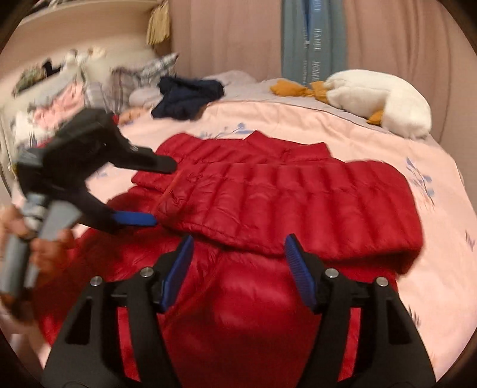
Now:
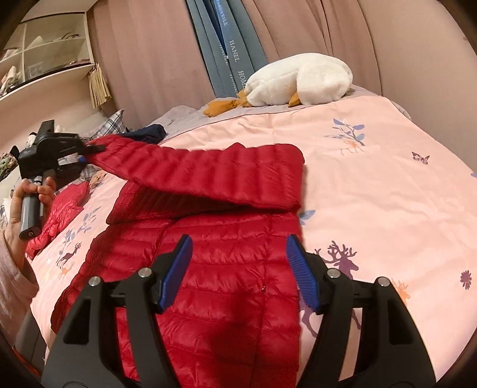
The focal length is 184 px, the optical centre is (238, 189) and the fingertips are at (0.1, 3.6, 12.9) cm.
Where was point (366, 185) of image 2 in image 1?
[436, 254]
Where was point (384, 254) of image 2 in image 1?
[435, 330]
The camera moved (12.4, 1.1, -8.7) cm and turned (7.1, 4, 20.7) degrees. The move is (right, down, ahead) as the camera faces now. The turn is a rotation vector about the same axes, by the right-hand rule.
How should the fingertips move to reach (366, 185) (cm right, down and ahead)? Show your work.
In image 1: (436, 254)
Lens distortion: too large to triangulate
Depth ≈ 24.7 cm
Right of the camera ≈ 20.9 cm
Down from the camera ≈ -0.6 cm
Offset = (right, down, depth) − fingertips = (20.9, -0.6, 24.7) − (0.1, 3.6, 12.9) = (20.8, -4.2, 11.8) cm
Would the fingertips close on that exact spot? no
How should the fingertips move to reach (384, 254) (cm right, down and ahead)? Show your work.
In image 1: (435, 330)
Lens distortion: too large to triangulate
Depth ≈ 14.8 cm
Right of the camera ≈ 16.5 cm
Down from the camera ≈ 7.4 cm
Offset = (right, down, depth) − fingertips = (16.5, 7.4, 14.8) − (0.1, 3.6, 12.9) = (16.4, 3.8, 1.9) cm
Would the fingertips close on that exact spot? no
